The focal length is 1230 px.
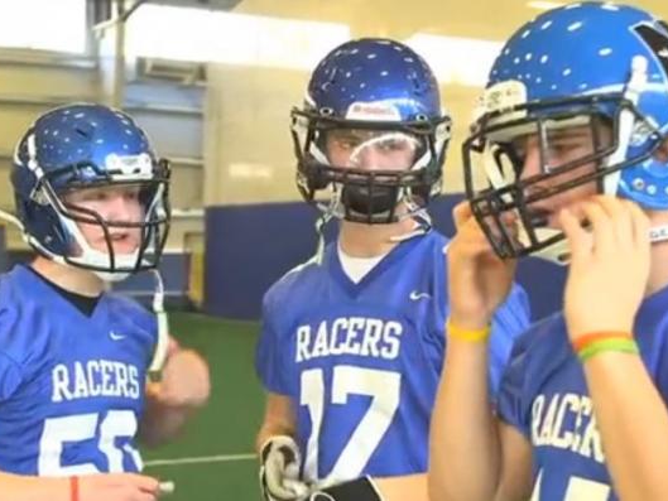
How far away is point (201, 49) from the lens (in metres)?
11.0

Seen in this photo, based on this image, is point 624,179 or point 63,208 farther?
point 63,208

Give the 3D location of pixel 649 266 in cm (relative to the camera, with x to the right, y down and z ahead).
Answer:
(33, 2, 130)

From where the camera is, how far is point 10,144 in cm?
1185

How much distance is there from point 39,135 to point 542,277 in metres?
4.24

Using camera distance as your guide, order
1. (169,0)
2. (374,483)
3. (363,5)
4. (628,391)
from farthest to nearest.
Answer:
(169,0) → (363,5) → (374,483) → (628,391)

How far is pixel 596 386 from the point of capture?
47.6 inches

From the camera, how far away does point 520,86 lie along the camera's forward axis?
1.40 m

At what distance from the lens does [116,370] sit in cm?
212

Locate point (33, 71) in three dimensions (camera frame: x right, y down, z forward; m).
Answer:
(-2.91, -1.74, 11.98)

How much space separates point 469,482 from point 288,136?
25.2 feet

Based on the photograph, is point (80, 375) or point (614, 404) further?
point (80, 375)

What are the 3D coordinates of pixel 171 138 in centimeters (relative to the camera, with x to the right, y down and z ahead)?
(-161, -111, 1219)

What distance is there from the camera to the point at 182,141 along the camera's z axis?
12.2 m

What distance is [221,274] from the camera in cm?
1027

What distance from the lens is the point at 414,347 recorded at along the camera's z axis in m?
2.00

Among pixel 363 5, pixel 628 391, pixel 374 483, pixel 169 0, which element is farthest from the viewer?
pixel 169 0

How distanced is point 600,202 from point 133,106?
11.1 meters

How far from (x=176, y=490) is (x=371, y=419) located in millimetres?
2584

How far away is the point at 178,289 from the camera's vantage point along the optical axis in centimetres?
1161

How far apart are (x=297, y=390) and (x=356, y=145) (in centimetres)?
43

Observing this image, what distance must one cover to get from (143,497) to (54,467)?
0.55 feet

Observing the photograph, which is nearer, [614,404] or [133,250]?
[614,404]
